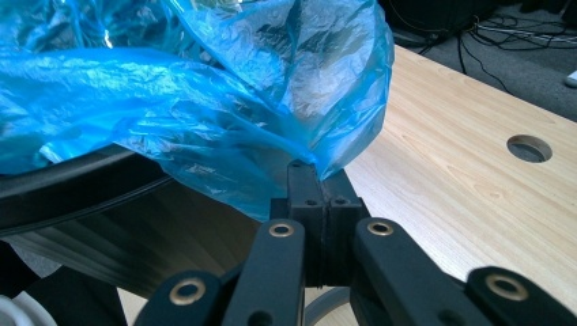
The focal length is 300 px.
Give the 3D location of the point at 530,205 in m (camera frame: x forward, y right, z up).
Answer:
(0.337, 0.278, -0.049)

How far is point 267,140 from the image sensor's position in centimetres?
10.6

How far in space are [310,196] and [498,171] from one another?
387 mm

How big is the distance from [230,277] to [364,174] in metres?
0.351

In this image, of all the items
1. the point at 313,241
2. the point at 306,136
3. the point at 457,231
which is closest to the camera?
the point at 313,241

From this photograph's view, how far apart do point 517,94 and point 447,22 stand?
1.728 ft

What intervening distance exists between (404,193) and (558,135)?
0.232 meters

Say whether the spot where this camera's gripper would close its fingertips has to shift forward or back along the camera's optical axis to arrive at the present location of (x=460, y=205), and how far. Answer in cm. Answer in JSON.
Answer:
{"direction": "forward", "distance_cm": 23.6}

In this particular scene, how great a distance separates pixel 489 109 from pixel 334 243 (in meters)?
0.473

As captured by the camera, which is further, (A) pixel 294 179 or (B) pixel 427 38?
(B) pixel 427 38

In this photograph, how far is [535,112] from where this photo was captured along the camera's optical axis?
42.5 cm

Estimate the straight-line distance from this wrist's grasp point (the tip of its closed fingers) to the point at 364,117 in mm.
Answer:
32

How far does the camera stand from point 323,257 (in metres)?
0.082

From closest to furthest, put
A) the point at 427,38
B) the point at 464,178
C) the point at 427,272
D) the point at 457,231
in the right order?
the point at 427,272 < the point at 457,231 < the point at 464,178 < the point at 427,38

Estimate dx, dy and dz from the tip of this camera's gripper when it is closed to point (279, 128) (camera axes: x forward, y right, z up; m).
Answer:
(0.003, -0.012, 0.020)

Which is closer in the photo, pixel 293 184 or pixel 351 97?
pixel 293 184

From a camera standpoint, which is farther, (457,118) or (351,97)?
(457,118)

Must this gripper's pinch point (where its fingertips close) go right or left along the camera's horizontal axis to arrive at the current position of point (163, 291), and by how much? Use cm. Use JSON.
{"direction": "left", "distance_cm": 3.2}

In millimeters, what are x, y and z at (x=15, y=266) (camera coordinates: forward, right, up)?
(449, -415, -159)

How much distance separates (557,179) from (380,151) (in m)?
0.207

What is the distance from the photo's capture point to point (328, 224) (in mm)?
81

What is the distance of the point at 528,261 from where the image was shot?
0.300 m

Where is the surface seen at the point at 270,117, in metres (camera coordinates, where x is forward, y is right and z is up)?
(0.113, -0.007, 0.017)

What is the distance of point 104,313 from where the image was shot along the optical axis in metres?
0.384

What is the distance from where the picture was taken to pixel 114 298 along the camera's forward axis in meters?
0.398

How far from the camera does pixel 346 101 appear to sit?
11.7 cm

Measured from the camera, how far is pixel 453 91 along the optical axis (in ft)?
1.557
